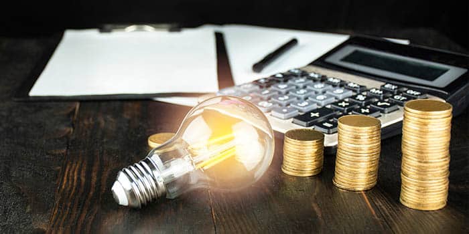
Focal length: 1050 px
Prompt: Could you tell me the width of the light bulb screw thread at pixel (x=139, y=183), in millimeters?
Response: 26 mm

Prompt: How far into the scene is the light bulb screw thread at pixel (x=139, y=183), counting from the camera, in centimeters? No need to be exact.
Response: 48 cm

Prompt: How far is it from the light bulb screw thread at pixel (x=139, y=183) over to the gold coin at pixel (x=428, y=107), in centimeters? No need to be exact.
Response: 13 cm

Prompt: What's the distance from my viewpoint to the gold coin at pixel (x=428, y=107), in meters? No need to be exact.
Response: 0.47 m

